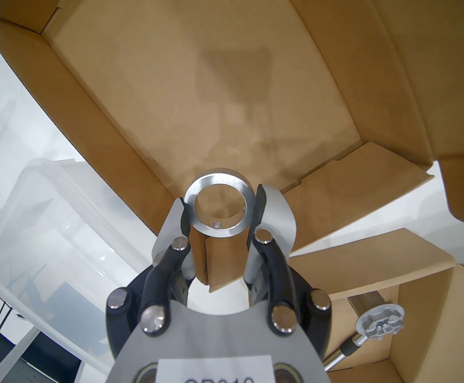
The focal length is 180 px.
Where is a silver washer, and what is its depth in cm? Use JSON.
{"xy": [221, 176], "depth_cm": 11.4}
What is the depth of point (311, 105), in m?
0.162
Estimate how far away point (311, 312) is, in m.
0.063
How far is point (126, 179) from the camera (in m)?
0.151
